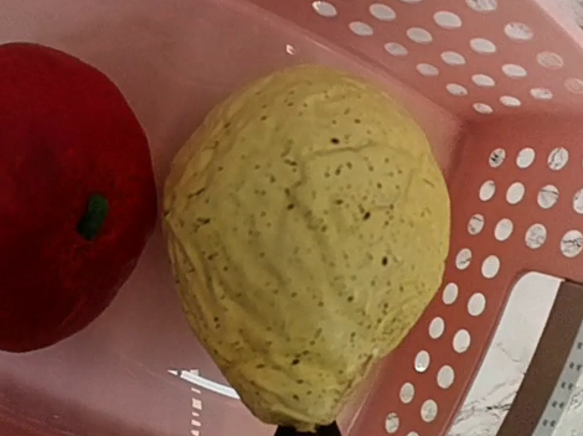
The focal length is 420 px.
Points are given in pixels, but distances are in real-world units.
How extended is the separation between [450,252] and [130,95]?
0.137 metres

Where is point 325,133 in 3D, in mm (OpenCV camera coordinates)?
(7, -17, 82)

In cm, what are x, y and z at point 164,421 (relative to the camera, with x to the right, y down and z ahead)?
(-5.2, 8.2, 15.0)

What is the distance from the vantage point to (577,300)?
103 millimetres

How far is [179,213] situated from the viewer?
8.4 cm

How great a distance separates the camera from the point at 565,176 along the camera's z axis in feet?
0.394

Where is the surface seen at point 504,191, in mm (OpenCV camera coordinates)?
(81, -10, 145)

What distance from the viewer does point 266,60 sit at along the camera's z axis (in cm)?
14.8

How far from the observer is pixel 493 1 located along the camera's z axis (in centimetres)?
9.2

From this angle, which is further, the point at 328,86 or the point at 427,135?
the point at 427,135

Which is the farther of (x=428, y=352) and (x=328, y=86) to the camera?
(x=428, y=352)

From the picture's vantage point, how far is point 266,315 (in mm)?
75

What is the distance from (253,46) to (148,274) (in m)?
0.092

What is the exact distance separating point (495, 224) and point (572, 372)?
0.063 metres

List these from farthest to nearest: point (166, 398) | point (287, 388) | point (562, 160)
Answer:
point (166, 398) → point (562, 160) → point (287, 388)

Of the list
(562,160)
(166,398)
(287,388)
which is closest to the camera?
(287,388)

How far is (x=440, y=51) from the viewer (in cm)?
12.8

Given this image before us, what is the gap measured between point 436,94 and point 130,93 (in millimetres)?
118

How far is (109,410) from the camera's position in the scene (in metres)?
0.144

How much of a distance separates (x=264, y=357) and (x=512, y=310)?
17.2cm

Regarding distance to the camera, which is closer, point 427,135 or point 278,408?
point 278,408

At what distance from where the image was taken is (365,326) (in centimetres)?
7.7
